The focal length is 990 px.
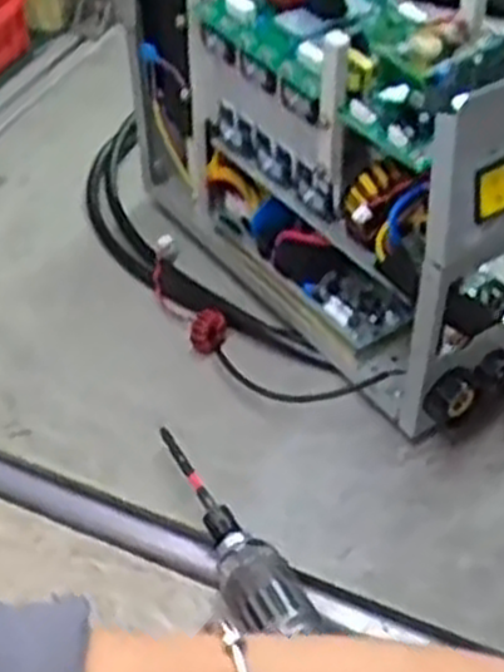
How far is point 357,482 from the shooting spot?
2.119 feet

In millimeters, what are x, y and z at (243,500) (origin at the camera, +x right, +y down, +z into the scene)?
(-5, 111, 663)

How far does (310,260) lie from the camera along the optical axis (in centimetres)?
75.2

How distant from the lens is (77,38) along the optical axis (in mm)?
1100

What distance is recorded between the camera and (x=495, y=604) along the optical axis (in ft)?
1.872

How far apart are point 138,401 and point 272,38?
26.2 centimetres

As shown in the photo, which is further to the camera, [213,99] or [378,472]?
[213,99]

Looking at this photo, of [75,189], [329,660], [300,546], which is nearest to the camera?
[329,660]

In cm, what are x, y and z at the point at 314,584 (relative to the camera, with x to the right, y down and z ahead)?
(3.8, 15.2, 59.7)

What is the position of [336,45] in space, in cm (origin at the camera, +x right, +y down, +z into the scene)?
(5.0, -17.0, 61.1)

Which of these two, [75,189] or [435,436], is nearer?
[435,436]

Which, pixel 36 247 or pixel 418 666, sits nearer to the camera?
pixel 418 666

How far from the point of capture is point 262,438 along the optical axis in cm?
66.9

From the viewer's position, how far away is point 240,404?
69.7 cm

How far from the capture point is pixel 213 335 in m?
0.736

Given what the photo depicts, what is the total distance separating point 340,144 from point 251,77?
0.096m

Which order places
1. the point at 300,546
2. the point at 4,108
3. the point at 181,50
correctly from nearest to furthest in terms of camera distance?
the point at 300,546, the point at 181,50, the point at 4,108

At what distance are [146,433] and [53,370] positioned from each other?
97mm

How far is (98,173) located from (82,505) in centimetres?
34.6

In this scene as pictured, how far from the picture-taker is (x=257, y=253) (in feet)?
2.534

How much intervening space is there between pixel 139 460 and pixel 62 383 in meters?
0.099

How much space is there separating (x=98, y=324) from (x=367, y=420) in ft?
0.739

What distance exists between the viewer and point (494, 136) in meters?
0.552
